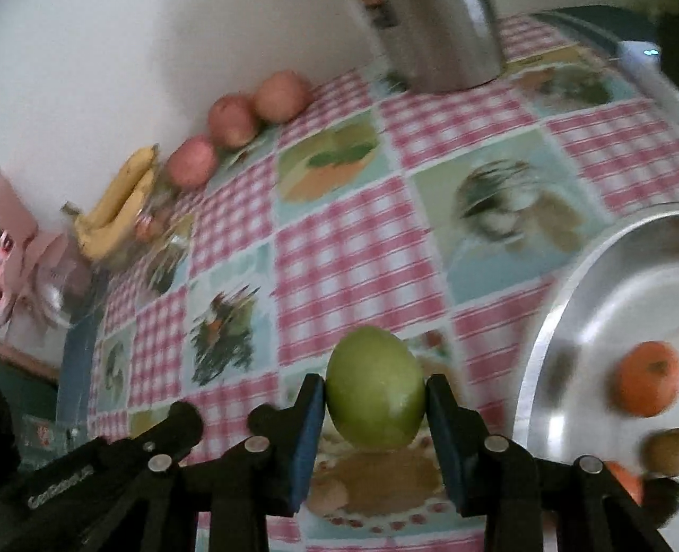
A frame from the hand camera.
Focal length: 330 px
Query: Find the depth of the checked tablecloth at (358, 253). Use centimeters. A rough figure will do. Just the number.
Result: 23
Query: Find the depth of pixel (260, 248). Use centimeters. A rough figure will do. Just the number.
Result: 29
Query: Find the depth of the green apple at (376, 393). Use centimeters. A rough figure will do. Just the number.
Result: 10
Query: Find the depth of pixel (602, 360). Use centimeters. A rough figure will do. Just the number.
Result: 12
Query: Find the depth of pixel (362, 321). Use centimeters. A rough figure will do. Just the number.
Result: 20
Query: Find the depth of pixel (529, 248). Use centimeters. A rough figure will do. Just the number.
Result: 17
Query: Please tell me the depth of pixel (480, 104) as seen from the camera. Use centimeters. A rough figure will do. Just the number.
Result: 24
